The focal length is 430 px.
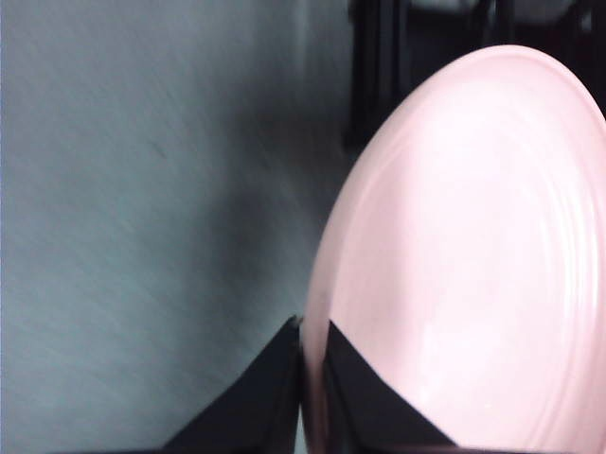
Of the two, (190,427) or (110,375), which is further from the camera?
(110,375)

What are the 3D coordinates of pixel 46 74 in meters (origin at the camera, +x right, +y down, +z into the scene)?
(-0.175, -0.102, 0.287)

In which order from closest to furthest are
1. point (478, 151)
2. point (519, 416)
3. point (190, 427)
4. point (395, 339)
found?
point (190, 427)
point (395, 339)
point (478, 151)
point (519, 416)

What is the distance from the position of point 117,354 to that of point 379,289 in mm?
207

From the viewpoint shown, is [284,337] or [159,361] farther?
[159,361]

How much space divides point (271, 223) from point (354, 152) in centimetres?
8.1

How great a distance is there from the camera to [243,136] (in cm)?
30.5

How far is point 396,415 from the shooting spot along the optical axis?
0.247ft

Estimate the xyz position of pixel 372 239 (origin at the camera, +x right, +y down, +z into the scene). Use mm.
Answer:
(20, 4, 134)

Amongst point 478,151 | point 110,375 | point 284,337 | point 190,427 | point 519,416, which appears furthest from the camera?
point 110,375

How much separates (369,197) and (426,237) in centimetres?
2.9

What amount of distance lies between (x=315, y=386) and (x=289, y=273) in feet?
0.644

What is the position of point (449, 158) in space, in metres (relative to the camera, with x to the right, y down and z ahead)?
(0.048, -0.024, 0.149)

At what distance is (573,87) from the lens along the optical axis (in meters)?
0.173

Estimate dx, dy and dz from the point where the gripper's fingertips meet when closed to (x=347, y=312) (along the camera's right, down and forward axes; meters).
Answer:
(0.010, -0.004, 0.006)

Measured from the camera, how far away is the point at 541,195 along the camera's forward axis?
190 mm

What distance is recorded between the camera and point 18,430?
0.256m

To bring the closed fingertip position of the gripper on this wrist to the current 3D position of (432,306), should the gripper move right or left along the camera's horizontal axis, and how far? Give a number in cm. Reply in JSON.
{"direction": "right", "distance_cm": 4.1}

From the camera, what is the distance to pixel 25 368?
26.2 centimetres

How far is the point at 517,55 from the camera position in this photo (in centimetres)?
14.7

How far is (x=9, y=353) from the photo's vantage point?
0.860ft

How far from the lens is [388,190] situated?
0.447ft

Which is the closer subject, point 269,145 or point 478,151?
point 478,151

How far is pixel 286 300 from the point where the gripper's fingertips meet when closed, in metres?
0.174

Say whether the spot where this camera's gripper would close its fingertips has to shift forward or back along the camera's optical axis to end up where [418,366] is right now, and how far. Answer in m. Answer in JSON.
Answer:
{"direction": "forward", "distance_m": 0.020}

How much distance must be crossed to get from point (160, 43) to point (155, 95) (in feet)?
0.127

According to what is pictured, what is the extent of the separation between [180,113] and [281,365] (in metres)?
0.248
